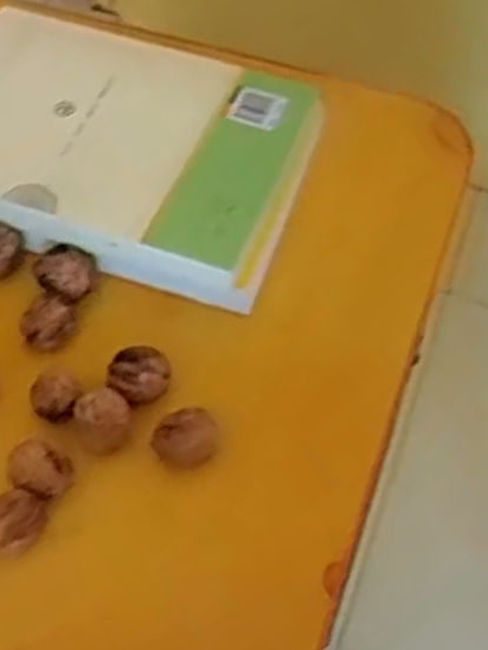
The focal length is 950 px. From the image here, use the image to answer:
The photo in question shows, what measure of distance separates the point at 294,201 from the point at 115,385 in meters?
0.165

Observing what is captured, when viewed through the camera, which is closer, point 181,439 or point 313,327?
point 181,439

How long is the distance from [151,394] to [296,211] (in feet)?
0.507

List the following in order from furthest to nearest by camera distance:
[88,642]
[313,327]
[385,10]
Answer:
[385,10] → [313,327] → [88,642]

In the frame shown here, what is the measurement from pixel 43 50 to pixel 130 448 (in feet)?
0.921

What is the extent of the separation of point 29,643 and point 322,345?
0.226 metres

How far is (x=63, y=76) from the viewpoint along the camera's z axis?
2.012ft

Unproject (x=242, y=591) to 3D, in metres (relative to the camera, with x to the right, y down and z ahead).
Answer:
(-0.001, 0.133, 0.481)

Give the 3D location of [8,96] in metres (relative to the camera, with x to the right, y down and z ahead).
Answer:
(-0.153, -0.149, 0.603)

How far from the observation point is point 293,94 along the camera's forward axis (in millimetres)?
615

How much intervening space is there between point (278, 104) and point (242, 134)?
0.127 feet

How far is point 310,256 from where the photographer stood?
1.918 ft

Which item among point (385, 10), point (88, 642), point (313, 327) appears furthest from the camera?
point (385, 10)

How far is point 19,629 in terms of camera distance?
0.472 meters

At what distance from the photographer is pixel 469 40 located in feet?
5.375

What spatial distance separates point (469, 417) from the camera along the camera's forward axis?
1.557 metres

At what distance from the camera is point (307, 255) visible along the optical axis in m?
0.585

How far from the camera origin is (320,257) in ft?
1.920

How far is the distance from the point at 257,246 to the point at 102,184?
0.377 feet

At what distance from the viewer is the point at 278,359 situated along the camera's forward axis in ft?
1.794

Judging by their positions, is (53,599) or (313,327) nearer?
(53,599)

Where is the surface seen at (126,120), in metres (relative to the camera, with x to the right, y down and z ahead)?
(-0.075, -0.131, 0.599)
